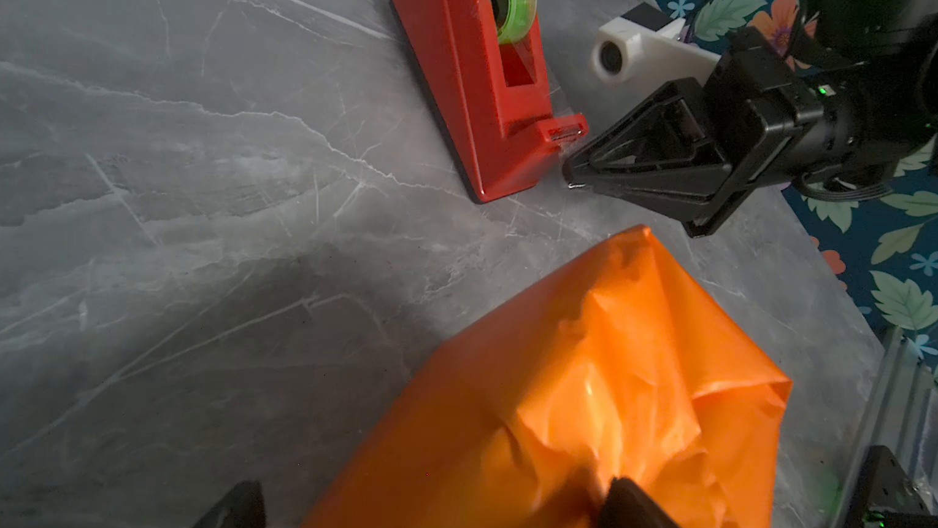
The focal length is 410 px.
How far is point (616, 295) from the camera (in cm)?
10.4
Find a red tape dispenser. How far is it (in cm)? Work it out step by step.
Pixel: (466, 0)
Endpoints: (422, 74), (538, 26)
Size in pixels = √((538 − 422)² + (74 − 26)²) = 126 px
True size ≈ 7.7 cm
Depth = focal length × true size ÷ size in pixels = 410 × 7.7 ÷ 126 = 25.1 cm
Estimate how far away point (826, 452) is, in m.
0.382
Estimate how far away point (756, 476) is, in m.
0.103
